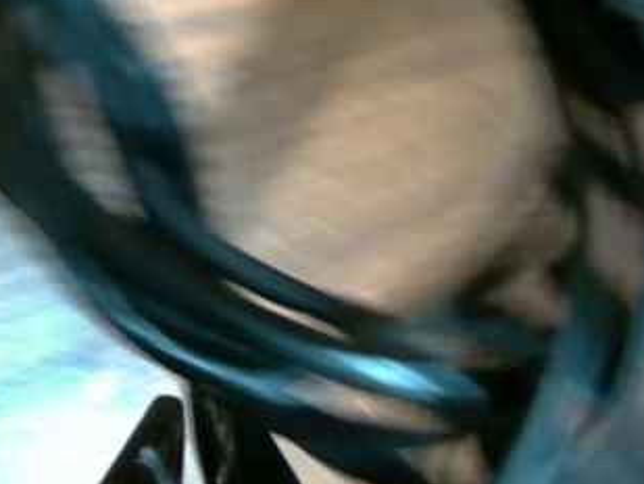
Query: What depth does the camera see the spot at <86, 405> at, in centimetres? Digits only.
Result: 14.0
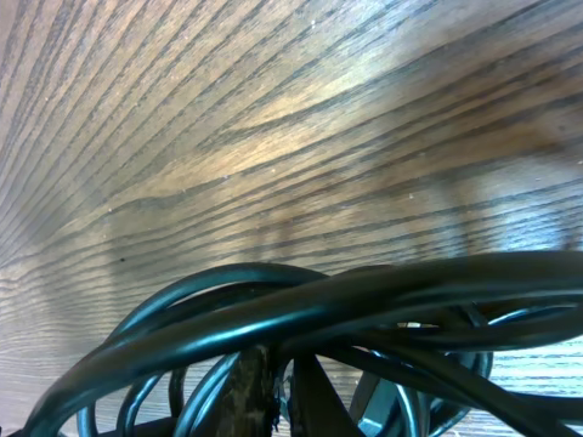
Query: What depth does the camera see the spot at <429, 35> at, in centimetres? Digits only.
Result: 9.7
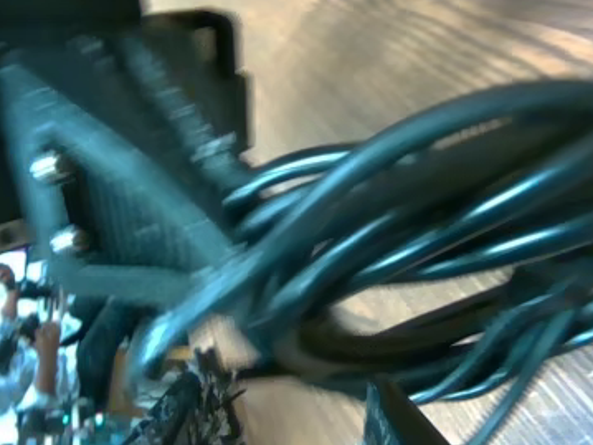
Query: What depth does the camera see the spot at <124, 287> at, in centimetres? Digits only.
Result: 12.7
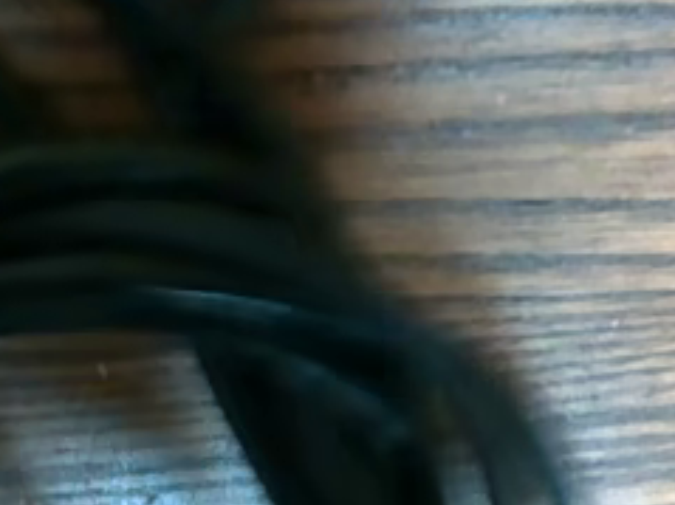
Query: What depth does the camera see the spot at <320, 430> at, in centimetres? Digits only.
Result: 9.6
